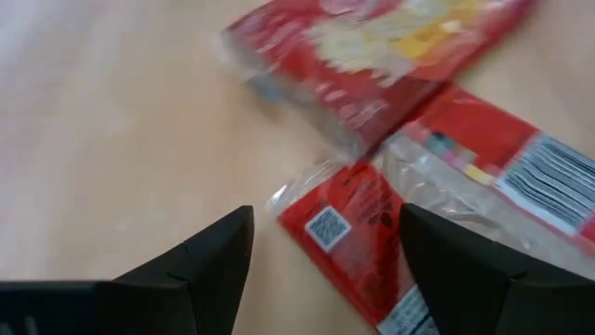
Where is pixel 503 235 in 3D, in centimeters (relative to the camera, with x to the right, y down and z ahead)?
(6.8, 2.2, 10.0)

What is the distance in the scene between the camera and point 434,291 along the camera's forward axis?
0.084 metres

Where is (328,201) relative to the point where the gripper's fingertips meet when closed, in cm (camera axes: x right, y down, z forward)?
(0.1, -0.7, 0.6)

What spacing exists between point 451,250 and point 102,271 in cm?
11.8

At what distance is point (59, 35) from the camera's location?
6.86 inches

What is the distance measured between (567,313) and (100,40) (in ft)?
0.725

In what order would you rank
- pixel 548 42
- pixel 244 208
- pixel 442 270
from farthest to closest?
pixel 548 42 → pixel 244 208 → pixel 442 270

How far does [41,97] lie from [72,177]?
0.058 metres

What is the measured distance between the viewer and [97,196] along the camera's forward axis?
0.125 m

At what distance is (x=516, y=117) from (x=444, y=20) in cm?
5.9

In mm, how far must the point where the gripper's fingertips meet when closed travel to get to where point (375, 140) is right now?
38

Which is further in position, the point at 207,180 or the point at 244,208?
the point at 207,180

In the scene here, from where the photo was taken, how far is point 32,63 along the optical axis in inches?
6.49

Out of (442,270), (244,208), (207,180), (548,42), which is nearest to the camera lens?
(442,270)

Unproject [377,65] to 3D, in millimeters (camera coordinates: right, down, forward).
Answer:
(34, -46, 132)

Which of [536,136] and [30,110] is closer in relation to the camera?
[536,136]

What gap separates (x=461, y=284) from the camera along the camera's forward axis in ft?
0.236

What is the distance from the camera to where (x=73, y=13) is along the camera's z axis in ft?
0.601

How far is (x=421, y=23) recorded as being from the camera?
0.469 ft

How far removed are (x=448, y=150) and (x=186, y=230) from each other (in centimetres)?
10.6

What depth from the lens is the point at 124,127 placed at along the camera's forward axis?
0.461 feet

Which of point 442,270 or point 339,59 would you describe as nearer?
point 442,270

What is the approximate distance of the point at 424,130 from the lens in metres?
0.121

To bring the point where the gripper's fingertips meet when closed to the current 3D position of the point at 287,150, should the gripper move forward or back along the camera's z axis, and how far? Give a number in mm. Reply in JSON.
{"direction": "forward", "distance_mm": 20}

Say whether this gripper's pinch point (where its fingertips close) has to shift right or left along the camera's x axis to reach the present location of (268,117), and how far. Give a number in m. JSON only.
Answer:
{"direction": "left", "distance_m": 0.025}

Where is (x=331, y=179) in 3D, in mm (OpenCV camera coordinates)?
(13, 3, 120)

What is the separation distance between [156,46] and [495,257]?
18.0cm
